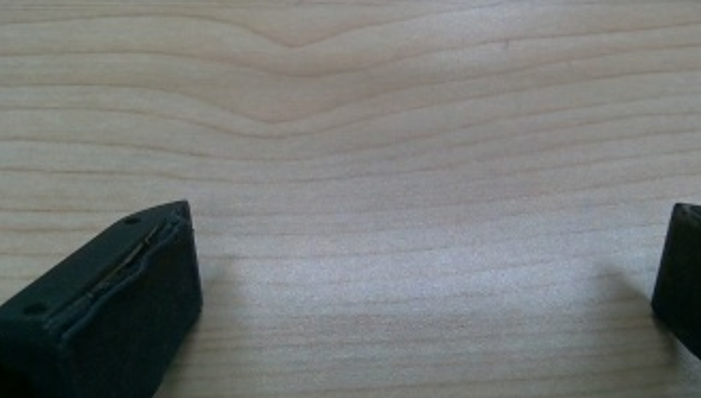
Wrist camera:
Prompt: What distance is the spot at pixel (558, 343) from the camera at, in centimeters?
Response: 11.9 cm

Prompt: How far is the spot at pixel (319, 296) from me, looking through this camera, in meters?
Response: 0.129 m

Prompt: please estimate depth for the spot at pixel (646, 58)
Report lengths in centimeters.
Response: 16.3 cm

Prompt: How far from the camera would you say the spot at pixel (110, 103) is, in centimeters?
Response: 16.4 cm

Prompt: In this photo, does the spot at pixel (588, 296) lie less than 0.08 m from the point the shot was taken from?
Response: no

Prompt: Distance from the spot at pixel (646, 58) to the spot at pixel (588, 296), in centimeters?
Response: 9.6 cm

